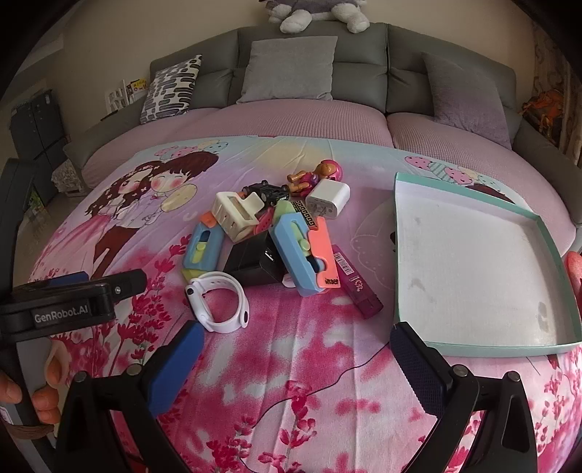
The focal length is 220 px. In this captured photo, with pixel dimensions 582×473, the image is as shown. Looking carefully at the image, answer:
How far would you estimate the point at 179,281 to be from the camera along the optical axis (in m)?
0.211

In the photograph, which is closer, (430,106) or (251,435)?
(251,435)

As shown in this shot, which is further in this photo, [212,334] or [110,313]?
[212,334]

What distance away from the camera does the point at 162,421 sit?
117 millimetres

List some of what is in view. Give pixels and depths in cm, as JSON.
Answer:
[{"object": "black toy car", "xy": [265, 191], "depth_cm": 26.4}, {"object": "shallow teal-rimmed box lid", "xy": [473, 262], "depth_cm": 19.9}, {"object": "pink cartoon-print quilt", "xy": [291, 346], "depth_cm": 16.4}, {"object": "white charger cube", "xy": [327, 200], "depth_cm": 25.0}, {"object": "cream hair clip", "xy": [236, 215], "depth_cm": 22.4}, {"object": "white smartwatch", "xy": [218, 306], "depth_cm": 19.3}]

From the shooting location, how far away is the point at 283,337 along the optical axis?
0.169 m

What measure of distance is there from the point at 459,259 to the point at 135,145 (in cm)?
112.5

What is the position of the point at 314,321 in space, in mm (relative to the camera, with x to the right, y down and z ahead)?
(16, 53, 179)

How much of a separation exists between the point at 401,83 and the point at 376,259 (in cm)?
98.6

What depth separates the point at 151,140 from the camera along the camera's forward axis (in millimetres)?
682

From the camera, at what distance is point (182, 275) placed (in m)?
0.217

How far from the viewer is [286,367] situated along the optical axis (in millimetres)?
152

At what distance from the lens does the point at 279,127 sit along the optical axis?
0.521 meters

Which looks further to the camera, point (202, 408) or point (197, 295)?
point (197, 295)

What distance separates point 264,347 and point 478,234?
292 mm

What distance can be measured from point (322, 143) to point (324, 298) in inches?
13.51

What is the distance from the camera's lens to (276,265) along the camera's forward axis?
18.6 centimetres

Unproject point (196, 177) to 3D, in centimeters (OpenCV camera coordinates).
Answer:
(-17.4, -14.0, 35.1)
